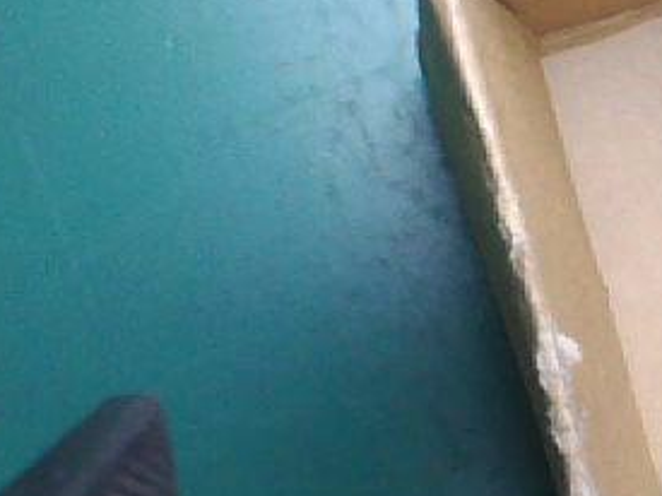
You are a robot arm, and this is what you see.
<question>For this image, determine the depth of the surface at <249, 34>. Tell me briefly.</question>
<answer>Looks like 282 millimetres.</answer>
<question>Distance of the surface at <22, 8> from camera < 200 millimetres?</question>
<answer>no</answer>
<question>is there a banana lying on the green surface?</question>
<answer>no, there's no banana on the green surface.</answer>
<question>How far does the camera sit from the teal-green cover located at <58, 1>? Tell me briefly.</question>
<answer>286 millimetres.</answer>
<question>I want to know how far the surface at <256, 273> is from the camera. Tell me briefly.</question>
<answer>Depth: 281 millimetres.</answer>
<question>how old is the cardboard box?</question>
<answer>the photo can't tell me how old the box is.</answer>
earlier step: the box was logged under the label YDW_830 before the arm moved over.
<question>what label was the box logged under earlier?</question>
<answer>YDW_830</answer>
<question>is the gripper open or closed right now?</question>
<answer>can't tell, since only one dark tip shows at the bottom left and there's no second finger in view to compare it with.</answer>
